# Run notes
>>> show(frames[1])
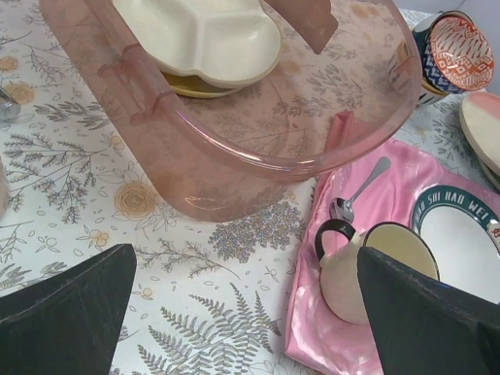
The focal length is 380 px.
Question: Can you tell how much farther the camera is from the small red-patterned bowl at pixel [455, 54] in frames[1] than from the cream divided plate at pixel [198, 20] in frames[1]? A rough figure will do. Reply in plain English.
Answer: Around 137 millimetres deeper.

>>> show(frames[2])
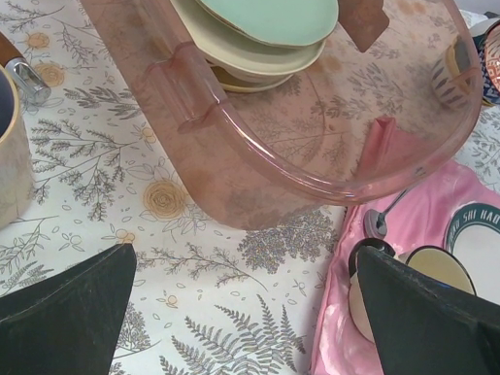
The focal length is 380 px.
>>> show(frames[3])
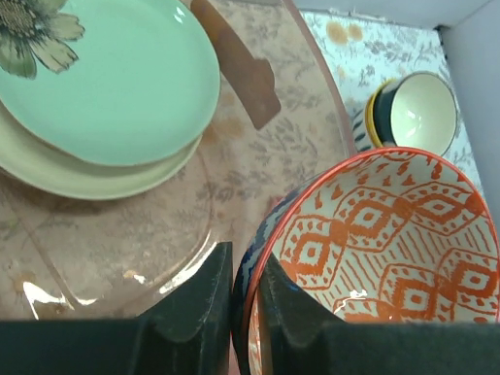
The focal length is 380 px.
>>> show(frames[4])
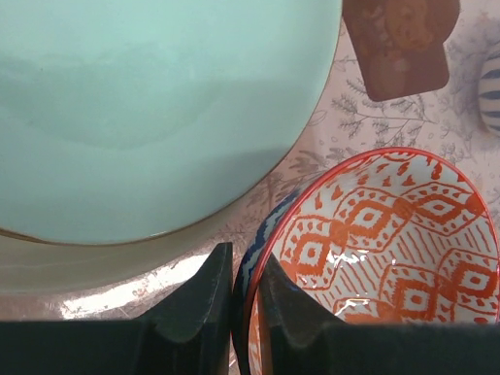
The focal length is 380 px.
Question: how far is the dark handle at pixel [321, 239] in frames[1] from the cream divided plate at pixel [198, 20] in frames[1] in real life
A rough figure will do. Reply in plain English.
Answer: About 297 millimetres, straight-line.

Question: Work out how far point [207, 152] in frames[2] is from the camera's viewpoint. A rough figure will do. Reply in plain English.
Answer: Around 280 millimetres.

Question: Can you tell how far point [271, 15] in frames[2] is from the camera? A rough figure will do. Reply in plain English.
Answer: Point [271, 15] in frames[2] sits about 406 millimetres away.

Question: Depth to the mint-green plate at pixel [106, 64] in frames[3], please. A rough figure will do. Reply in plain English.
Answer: The mint-green plate at pixel [106, 64] in frames[3] sits about 341 millimetres away.

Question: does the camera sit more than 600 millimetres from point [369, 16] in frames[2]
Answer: no

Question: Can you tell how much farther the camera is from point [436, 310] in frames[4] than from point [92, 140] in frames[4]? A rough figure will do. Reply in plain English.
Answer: Depth difference is 34 millimetres.

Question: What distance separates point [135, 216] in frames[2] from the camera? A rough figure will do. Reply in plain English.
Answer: Looks like 339 millimetres.

